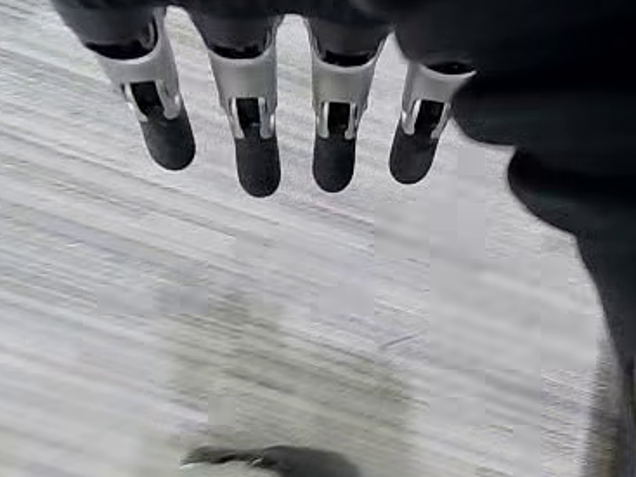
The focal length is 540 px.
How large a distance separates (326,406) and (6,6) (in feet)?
1.831

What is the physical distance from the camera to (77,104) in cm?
59.5

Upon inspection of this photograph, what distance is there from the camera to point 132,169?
580 millimetres

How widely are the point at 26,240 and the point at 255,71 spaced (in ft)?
1.616

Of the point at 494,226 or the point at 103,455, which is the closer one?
the point at 103,455

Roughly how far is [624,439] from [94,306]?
0.547 metres

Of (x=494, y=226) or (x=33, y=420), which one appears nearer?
(x=33, y=420)

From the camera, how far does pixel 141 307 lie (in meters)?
0.540

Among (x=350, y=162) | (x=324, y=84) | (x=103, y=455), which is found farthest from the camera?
(x=103, y=455)

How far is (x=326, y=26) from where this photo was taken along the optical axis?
11.8 centimetres

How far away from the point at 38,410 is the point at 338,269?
31.5cm

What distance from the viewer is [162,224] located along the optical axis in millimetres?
565

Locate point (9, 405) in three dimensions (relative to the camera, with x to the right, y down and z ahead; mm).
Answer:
(-287, 156, 509)

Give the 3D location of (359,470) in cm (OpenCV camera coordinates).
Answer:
(4.0, 22.4, 51.3)

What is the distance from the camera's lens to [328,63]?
14.1 centimetres

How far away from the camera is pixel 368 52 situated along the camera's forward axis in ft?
0.452

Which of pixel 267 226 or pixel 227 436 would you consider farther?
pixel 267 226

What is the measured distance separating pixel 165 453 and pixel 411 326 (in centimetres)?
26.8

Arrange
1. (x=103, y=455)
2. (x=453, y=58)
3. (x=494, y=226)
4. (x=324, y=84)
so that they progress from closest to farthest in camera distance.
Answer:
(x=453, y=58), (x=324, y=84), (x=103, y=455), (x=494, y=226)

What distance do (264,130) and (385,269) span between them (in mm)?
411

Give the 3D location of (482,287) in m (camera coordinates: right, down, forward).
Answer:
(0.175, 0.052, 0.569)

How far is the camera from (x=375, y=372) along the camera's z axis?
1.765 feet

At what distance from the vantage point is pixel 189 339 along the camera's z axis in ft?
1.756
